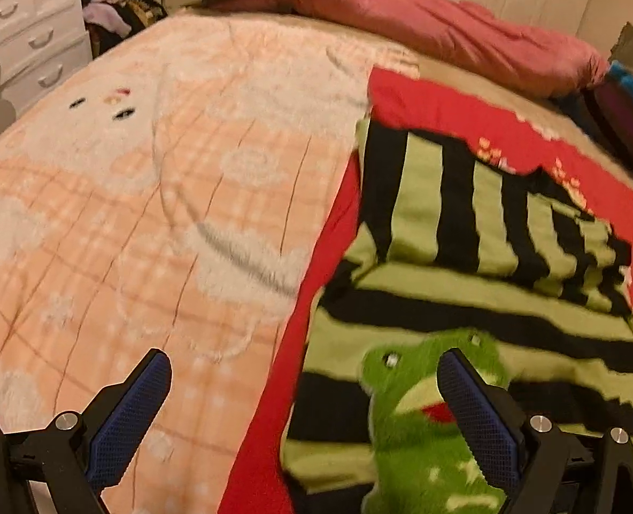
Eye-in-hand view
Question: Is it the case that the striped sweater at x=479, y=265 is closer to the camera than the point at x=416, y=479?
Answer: nope

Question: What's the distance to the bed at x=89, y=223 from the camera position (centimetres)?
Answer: 25.8 cm

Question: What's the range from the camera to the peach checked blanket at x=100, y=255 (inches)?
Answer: 9.4 in

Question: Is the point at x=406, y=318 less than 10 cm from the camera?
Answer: nope

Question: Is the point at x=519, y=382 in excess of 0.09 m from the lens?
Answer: yep

